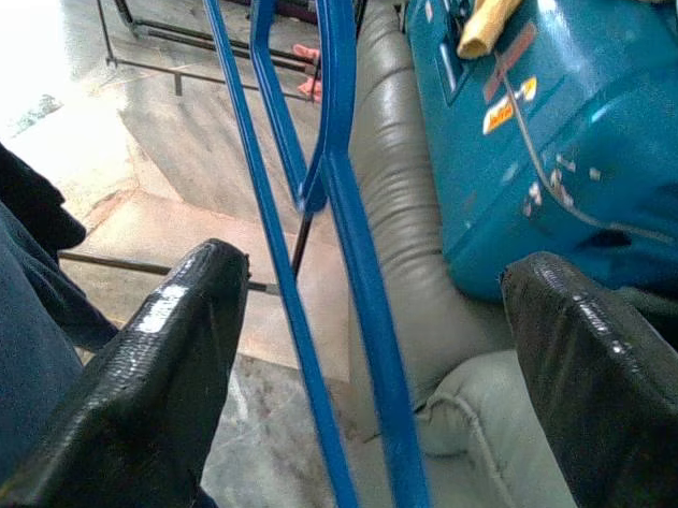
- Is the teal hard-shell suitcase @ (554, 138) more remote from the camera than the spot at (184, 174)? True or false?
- False
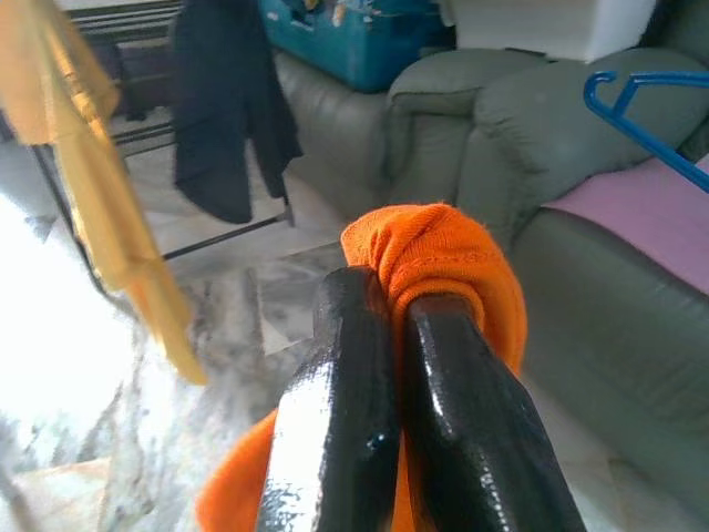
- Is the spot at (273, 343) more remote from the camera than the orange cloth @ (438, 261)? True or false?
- True
